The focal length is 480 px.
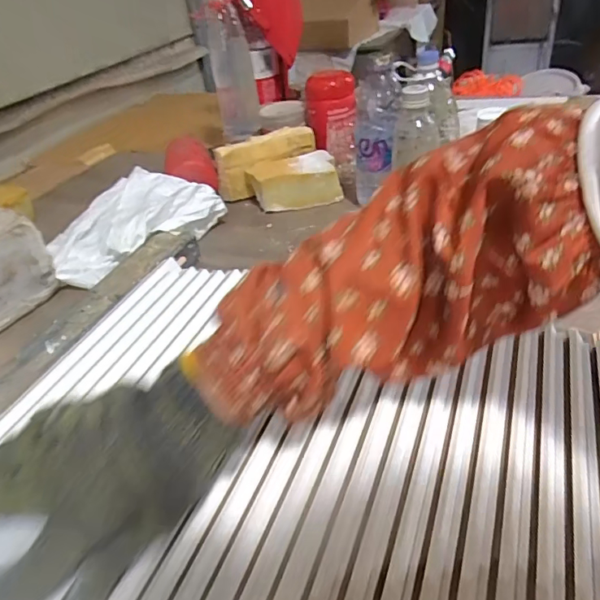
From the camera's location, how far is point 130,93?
118.6cm

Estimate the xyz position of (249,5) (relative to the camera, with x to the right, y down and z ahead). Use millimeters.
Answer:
(-85, -491, 805)

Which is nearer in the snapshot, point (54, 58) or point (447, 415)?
point (447, 415)

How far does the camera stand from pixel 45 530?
0.25 m

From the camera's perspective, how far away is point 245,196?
0.73 m

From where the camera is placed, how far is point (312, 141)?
2.397ft

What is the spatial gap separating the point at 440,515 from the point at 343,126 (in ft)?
2.08

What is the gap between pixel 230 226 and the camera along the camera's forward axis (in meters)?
0.68

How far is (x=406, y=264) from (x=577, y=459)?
17.3cm

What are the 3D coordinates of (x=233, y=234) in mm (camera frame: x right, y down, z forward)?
(-91, -90, 664)

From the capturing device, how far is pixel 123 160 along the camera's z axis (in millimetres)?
868

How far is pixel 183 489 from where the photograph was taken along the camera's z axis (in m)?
0.27

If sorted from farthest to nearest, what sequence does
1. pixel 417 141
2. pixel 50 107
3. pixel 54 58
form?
1. pixel 54 58
2. pixel 50 107
3. pixel 417 141

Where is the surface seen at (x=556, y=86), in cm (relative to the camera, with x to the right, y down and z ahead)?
(119.8, -99.7, 225.6)

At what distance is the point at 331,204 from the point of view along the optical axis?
2.304 feet

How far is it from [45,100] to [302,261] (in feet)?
3.11

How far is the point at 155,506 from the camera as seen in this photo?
265 millimetres

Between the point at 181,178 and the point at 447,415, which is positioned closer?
the point at 447,415

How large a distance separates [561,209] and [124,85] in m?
1.19

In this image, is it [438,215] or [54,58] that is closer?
[438,215]

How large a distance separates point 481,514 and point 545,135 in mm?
215

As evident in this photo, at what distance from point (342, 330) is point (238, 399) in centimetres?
7.0

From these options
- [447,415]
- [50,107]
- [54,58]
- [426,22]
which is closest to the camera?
[447,415]
